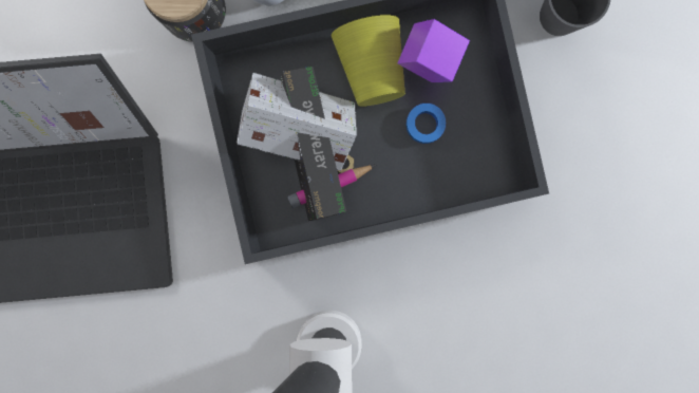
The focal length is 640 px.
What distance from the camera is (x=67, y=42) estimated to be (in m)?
0.91

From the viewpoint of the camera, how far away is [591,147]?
890mm

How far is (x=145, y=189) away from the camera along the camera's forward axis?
2.915 feet

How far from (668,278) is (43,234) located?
0.87 meters

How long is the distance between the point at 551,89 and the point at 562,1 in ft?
0.40

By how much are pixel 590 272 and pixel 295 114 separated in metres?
0.46

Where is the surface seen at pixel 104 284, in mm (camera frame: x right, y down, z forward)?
(-335, 121, 888)

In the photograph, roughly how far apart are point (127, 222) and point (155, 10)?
28.4 centimetres

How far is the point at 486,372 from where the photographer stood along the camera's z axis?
886mm

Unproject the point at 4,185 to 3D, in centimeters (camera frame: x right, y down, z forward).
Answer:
(-46.9, -1.4, 89.4)

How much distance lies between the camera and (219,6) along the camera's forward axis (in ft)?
2.82

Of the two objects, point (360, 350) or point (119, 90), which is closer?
point (119, 90)

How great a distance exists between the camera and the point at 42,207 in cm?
89.1

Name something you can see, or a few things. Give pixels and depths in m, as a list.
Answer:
- cube (433, 51): 0.781 m
- cup (574, 0): 0.885 m

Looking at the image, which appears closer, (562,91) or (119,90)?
(119,90)

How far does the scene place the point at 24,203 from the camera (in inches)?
35.10

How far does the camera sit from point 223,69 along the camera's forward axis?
0.90 meters
